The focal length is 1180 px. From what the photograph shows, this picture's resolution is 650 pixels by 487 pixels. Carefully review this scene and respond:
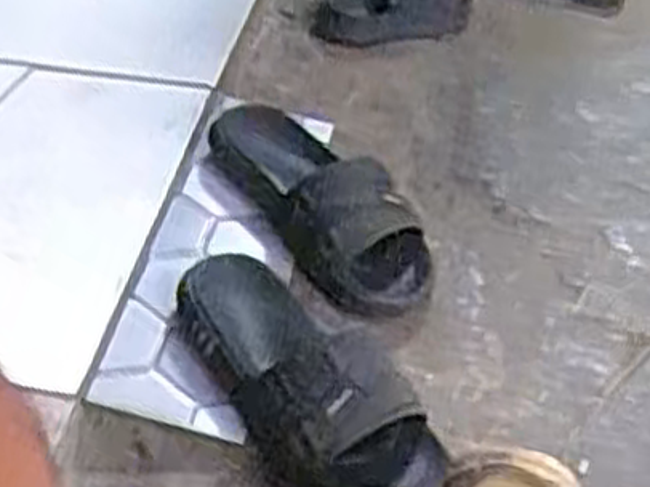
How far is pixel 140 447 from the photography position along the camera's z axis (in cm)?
83.5

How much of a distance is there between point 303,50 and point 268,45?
0.070m

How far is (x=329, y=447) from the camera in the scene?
824 mm

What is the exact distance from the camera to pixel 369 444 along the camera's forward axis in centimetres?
82.0

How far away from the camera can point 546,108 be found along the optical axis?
3.906 feet

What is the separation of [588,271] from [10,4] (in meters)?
0.936

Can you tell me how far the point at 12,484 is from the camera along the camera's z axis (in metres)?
0.313

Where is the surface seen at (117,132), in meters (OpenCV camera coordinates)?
(-0.191, -0.102, 1.074)

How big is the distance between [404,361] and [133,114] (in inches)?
14.20

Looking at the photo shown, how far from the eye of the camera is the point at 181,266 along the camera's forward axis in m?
0.940

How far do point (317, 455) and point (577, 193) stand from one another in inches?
17.94

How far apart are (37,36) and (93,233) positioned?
61.1cm

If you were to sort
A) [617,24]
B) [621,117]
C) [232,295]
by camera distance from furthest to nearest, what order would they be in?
[617,24] → [621,117] → [232,295]

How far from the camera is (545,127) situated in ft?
3.910

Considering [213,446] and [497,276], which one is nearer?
[213,446]

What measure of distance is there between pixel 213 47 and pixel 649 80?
50.2 cm

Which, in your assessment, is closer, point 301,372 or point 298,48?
point 301,372

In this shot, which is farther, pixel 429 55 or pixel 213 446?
pixel 429 55

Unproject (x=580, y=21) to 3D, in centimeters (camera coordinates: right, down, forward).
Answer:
(29.9, -26.0, 138.5)

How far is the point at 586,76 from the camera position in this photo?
4.027ft

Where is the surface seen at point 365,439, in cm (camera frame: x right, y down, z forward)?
(2.8, 13.6, 82.1)

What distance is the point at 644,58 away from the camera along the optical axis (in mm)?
1281

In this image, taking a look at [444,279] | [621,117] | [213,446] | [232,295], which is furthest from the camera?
[621,117]
